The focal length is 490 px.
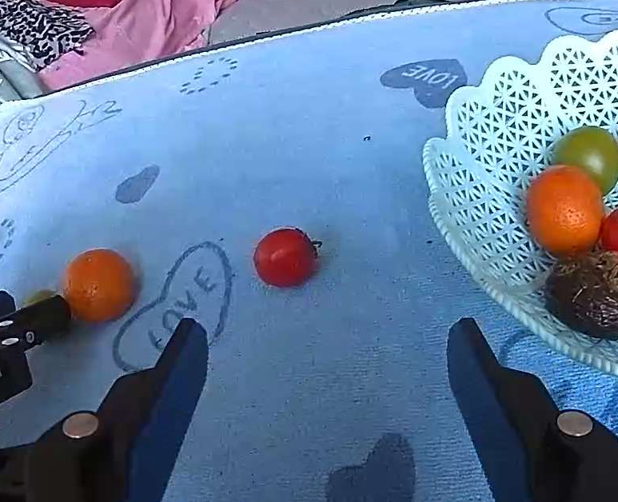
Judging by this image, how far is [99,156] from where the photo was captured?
362 millimetres

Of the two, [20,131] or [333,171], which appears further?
[20,131]

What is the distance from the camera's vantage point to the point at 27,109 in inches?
20.11

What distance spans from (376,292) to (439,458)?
0.267 ft

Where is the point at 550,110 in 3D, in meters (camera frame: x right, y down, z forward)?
(0.127, -0.072, 0.229)

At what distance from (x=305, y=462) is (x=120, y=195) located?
0.745 ft

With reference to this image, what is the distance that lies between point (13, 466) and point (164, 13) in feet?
5.94

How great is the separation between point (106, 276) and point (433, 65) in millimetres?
276

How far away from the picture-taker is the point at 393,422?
172 millimetres

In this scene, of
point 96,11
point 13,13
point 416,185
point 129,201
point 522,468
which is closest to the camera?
point 522,468

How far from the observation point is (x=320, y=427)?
0.584 feet

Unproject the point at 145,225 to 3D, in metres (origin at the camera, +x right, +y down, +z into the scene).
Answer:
(-0.100, -0.015, 0.290)

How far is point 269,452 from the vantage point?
17.5 cm

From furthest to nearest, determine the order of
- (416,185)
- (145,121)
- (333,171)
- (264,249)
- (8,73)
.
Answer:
(8,73) → (145,121) → (333,171) → (416,185) → (264,249)

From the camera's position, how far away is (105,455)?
0.245ft

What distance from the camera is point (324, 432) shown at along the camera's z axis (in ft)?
0.58

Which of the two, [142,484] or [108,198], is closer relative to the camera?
[142,484]

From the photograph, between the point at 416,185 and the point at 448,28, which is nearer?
the point at 416,185

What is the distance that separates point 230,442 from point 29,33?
1.31m

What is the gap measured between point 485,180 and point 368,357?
0.307 ft

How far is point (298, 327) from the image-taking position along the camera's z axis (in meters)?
0.21

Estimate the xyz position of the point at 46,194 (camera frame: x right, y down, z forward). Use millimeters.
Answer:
(-203, -40, 340)

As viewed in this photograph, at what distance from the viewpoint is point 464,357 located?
0.11 m
